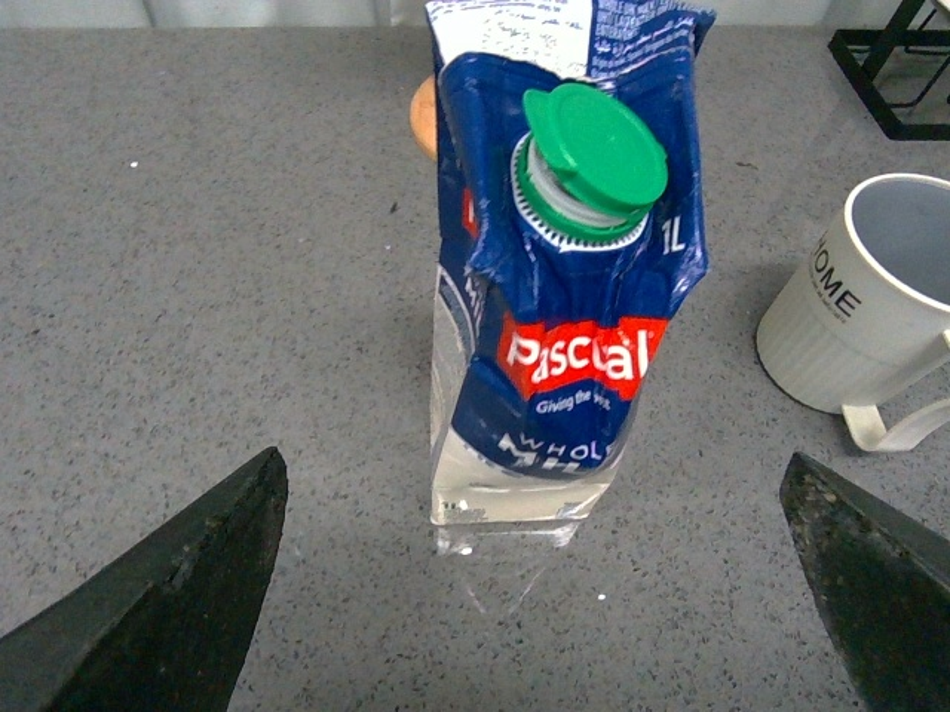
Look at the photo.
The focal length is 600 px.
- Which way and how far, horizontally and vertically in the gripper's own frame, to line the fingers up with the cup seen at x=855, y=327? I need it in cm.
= 15.9 to the right and 4.8 down
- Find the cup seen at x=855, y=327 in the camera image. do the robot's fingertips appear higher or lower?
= lower
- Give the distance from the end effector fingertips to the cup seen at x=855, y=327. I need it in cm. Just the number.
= 22.7
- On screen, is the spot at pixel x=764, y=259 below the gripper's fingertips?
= no
